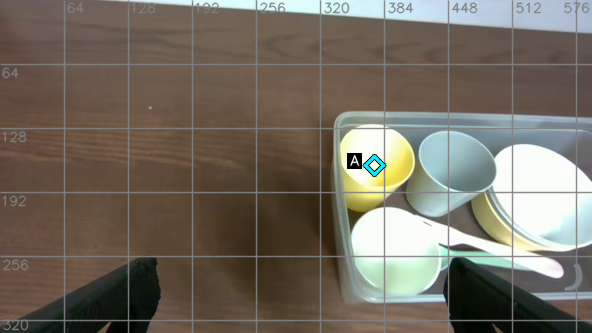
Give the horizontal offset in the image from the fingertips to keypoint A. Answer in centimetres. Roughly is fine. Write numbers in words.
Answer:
Right: nine centimetres
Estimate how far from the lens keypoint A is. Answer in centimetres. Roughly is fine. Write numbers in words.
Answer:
Thirty-six centimetres
